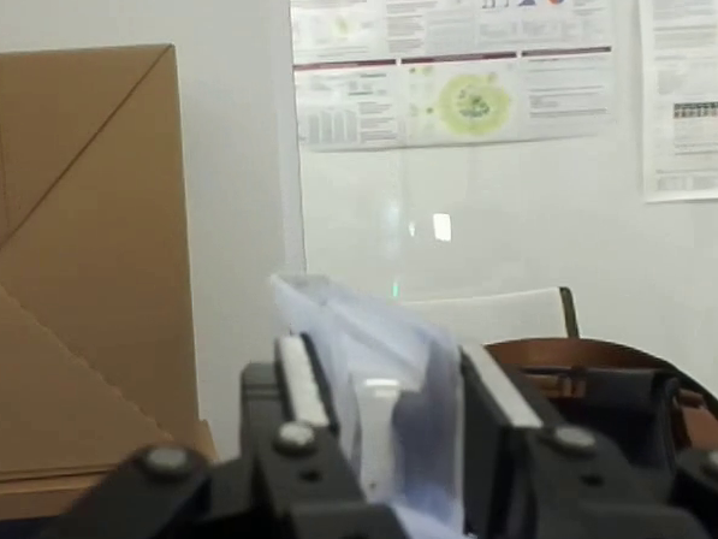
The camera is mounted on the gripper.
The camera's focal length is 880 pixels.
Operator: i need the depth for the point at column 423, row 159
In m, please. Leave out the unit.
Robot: 2.2
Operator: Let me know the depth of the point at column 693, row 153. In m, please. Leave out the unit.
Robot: 2.3
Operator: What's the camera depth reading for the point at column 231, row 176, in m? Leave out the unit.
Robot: 1.2
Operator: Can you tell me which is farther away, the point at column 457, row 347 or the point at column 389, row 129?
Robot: point at column 389, row 129
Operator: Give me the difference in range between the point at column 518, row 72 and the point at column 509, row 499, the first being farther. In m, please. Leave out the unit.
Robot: 2.1
